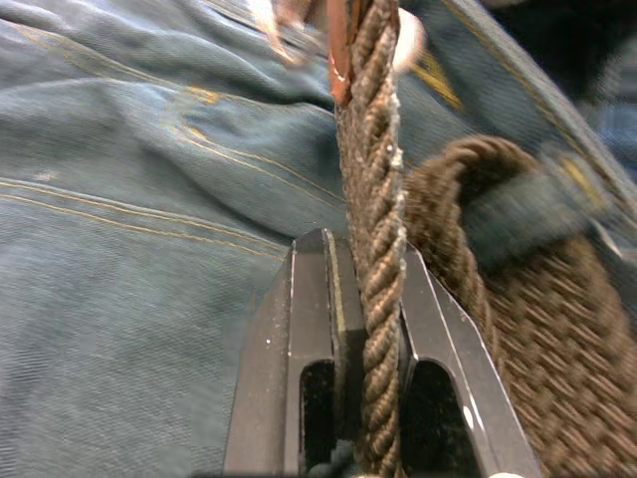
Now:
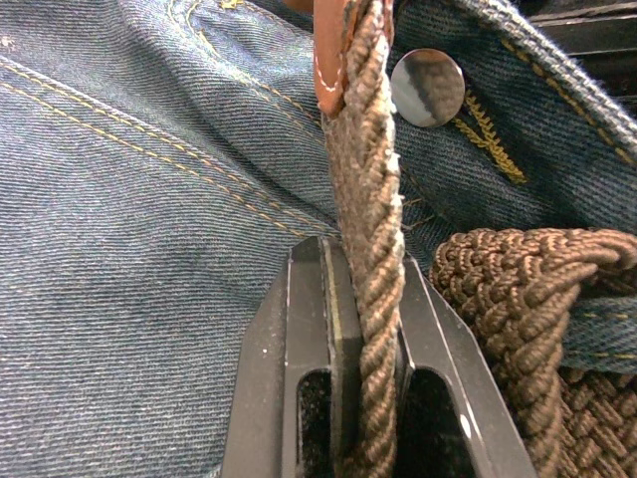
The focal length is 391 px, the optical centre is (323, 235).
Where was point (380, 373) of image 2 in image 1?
moved
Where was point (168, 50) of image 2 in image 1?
[170, 148]
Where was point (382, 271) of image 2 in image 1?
moved
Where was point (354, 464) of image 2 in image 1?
on the gripper
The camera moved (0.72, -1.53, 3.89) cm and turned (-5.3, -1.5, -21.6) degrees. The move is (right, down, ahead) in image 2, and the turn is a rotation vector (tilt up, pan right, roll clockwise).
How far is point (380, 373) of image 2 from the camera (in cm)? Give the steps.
In image 1: it moved, so can't triangulate
Depth by eye ≈ 5.6 cm
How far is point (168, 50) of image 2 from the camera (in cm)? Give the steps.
In image 1: (170, 148)
Lens distortion: small
With the camera's turn undone = (170, 148) rotated by (5.3, 1.5, 21.6) degrees = (227, 61)
Disparity in x = 227 - 168 = 59 px
Pixels from centre = 227 - 323 = -96 px
Depth = (focal length · move right - pixels from centre · move ahead) / disparity = (391 · 0.72 - (-96) · 3.89) / 59 = (281.52 - (-373.44)) / 59 = 654.96 / 59 = 11.1 cm
